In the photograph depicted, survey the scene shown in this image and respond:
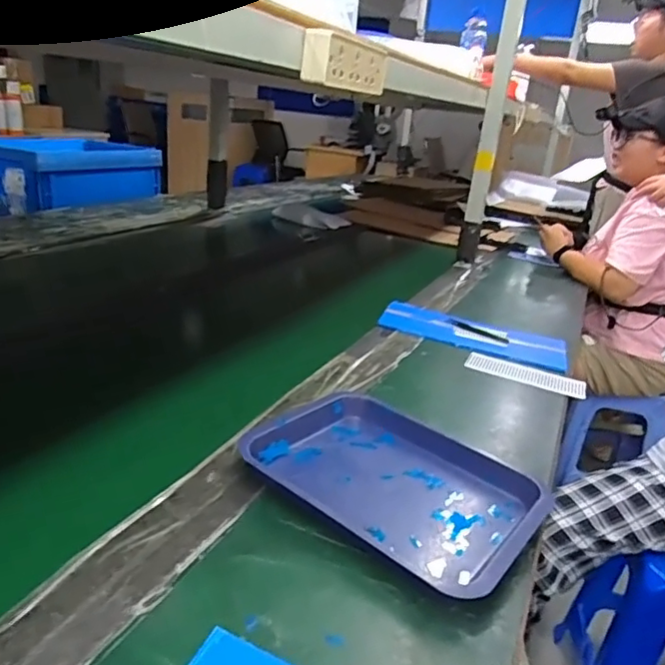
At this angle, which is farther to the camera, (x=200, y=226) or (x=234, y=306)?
(x=234, y=306)

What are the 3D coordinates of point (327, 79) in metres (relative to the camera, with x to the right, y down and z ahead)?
(-0.006, -0.267, 0.609)

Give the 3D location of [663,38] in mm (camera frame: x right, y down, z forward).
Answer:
(1059, -941, 1850)

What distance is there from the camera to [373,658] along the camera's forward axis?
1.421ft

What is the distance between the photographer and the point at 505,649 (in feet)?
1.453

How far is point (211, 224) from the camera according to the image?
1.841 meters

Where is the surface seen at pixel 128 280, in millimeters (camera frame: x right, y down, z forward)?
(-599, -154, 1694)

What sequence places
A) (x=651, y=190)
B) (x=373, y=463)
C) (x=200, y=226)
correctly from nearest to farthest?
(x=373, y=463)
(x=651, y=190)
(x=200, y=226)

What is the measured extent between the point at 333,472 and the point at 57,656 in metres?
0.300

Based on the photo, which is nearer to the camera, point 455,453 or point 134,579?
point 134,579

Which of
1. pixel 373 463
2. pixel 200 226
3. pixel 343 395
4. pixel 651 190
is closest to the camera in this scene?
pixel 373 463

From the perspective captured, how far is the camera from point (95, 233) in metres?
1.510

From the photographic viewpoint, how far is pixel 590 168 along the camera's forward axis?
247.6 centimetres

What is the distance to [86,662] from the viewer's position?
0.397m

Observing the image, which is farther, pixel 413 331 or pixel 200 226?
pixel 200 226

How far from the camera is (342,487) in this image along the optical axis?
598mm

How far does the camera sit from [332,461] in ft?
2.093

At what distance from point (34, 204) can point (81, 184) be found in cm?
19.8

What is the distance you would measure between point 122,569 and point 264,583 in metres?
0.115

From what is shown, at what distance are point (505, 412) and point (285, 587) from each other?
1.565 ft

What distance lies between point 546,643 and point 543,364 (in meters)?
0.776

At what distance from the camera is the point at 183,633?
427mm

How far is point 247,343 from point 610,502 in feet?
5.436
